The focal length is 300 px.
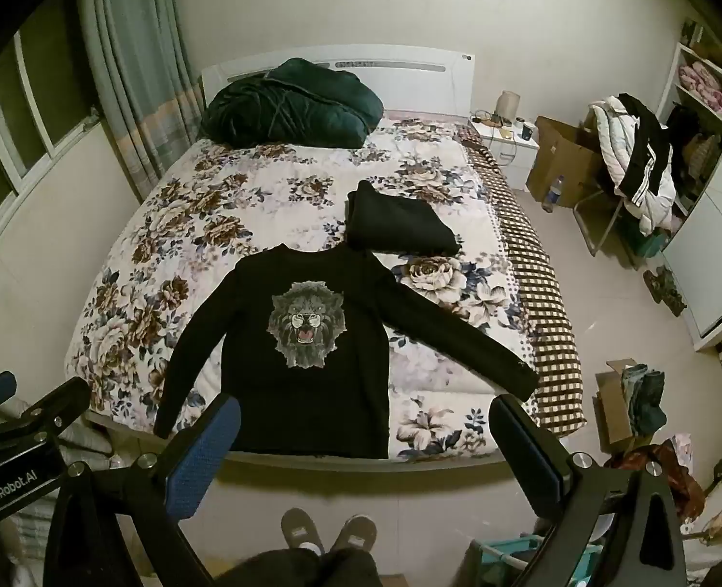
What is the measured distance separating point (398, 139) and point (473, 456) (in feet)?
4.444

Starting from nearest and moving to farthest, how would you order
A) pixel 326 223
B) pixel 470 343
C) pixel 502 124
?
pixel 470 343 → pixel 326 223 → pixel 502 124

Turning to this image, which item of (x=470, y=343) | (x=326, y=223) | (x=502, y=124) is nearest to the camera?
(x=470, y=343)

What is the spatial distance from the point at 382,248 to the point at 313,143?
75.0 centimetres

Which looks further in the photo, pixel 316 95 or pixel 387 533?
pixel 316 95

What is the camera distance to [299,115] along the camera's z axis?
1.169 m

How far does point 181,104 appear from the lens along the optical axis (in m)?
1.294

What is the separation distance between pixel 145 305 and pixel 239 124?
3.091ft

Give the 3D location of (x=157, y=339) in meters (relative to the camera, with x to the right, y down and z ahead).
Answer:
(-0.575, 0.121, 0.681)

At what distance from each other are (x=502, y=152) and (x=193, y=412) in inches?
77.35

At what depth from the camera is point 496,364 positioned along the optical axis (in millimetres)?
631

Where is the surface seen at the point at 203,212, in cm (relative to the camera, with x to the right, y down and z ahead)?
(-59.7, -31.4, 97.8)

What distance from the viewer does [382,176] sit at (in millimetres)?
1093

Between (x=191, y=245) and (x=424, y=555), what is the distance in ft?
4.385

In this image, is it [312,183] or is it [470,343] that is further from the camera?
[312,183]

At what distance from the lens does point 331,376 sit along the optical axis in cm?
64.3

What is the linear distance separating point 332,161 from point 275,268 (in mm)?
612

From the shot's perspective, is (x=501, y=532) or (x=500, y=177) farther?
(x=500, y=177)

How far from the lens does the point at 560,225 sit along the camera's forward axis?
5.447 feet

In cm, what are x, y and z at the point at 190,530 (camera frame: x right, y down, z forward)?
(-65.9, 88.1, 70.0)

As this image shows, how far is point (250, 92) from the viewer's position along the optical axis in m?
1.136

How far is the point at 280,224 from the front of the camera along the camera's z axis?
930 mm

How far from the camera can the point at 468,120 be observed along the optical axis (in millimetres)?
1575
